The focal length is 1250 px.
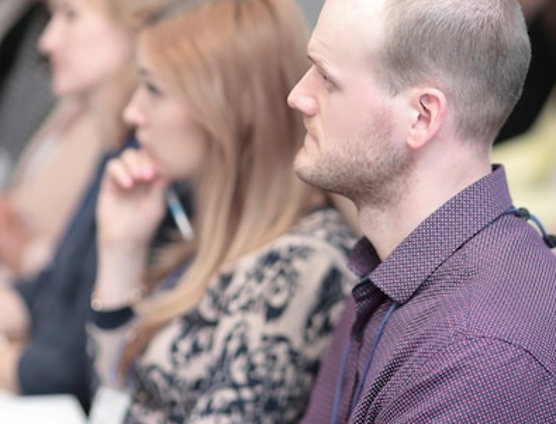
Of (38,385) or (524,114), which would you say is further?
(524,114)

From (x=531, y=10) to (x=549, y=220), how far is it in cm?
67

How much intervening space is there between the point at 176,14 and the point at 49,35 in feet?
2.18

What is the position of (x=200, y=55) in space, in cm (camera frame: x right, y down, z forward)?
(-11, -23, 184)

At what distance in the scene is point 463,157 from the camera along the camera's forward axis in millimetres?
1304

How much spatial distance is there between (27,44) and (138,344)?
6.06 ft

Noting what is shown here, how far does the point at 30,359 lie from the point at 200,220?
0.49 metres

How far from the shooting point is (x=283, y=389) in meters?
1.62

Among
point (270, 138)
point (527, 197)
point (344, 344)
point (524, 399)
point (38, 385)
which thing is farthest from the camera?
point (527, 197)

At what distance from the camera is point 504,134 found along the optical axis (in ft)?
11.6

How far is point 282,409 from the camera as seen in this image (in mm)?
1628

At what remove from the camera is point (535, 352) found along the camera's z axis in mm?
1175

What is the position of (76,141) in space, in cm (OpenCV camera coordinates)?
(-44, -15, 274)

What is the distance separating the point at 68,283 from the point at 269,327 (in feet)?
2.45

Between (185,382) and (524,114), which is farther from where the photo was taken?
(524,114)

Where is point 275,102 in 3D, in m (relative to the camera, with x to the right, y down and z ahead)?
(0.00, -0.16, 1.80)

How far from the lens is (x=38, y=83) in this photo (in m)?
3.24

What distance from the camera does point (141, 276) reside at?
2.01m

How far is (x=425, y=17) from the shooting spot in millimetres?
1244

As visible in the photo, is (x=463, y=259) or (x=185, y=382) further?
(x=185, y=382)

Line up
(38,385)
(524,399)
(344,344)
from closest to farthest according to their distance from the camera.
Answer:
1. (524,399)
2. (344,344)
3. (38,385)

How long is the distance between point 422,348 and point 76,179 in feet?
5.40

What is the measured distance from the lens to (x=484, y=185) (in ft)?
4.28
